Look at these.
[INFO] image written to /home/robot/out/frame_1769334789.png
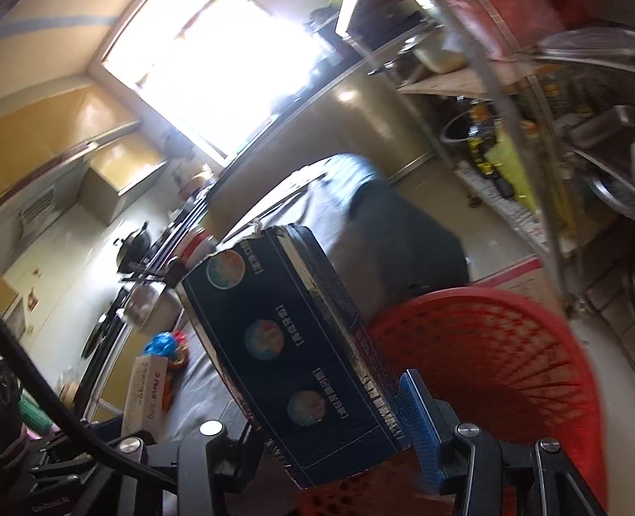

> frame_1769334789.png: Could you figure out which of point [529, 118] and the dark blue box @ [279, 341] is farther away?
point [529, 118]
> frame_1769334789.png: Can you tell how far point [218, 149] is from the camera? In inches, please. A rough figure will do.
87 in
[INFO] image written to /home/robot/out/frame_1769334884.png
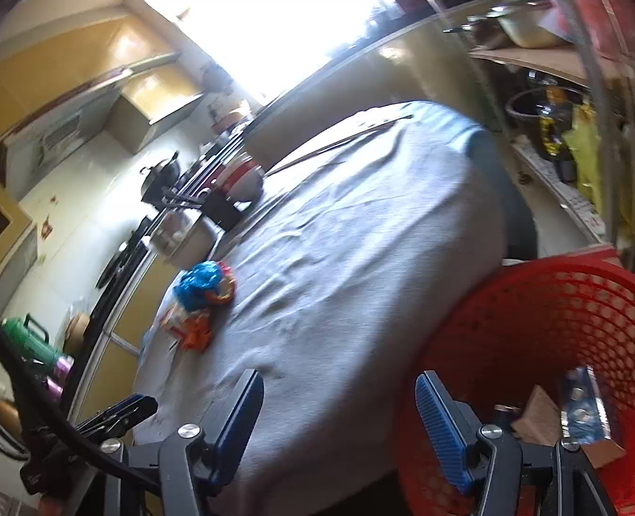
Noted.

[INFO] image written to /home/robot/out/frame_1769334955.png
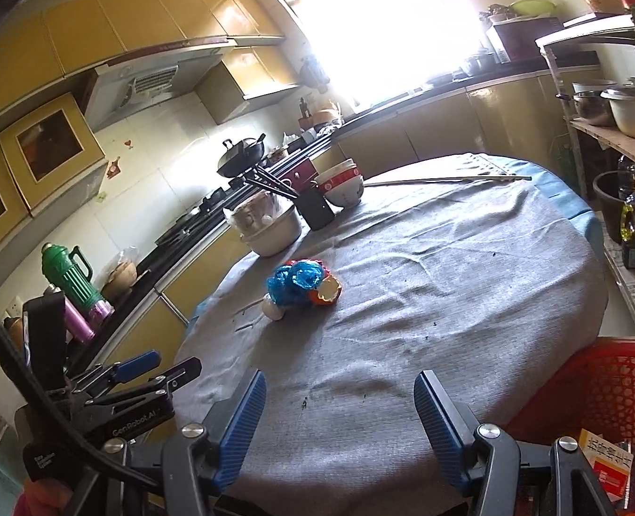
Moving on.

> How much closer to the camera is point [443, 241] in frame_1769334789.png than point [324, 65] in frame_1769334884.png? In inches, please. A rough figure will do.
35 in
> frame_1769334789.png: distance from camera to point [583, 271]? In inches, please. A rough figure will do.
17 in
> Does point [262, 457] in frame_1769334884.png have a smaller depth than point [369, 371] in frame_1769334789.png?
no
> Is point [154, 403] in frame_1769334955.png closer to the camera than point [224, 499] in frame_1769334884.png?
yes
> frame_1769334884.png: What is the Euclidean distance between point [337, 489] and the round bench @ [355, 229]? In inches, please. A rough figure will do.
10 in
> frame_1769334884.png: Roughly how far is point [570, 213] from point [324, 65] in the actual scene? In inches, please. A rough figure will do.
54 in
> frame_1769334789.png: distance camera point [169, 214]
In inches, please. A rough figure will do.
85 in
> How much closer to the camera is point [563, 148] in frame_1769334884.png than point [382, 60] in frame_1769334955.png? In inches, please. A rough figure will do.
50 in
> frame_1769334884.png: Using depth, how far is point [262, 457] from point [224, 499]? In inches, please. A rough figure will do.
3 in
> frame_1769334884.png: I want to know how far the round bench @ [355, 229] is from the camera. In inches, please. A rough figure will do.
12 in
